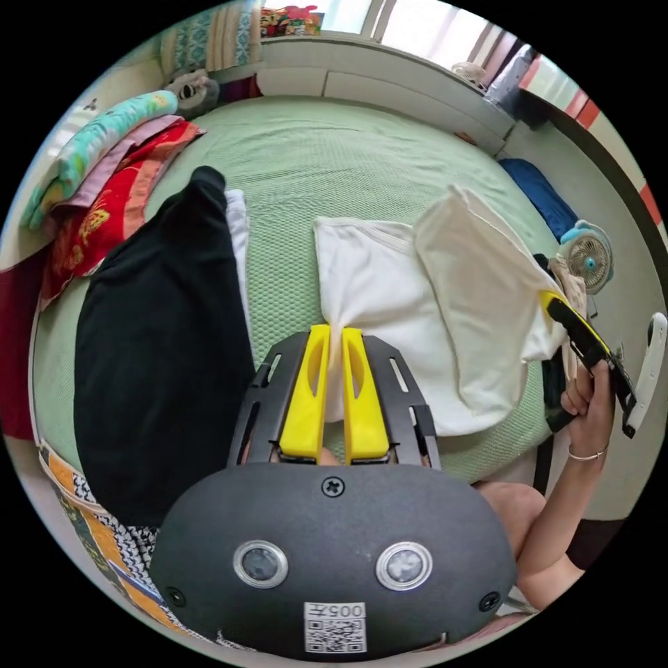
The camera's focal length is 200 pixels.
In this image, the depth of the spot at pixel (216, 187) is roughly 147 mm.
The spot at pixel (387, 453) is at a depth of 63 mm.
The z-distance from the camera to the spot at pixel (202, 298) is 154 mm.
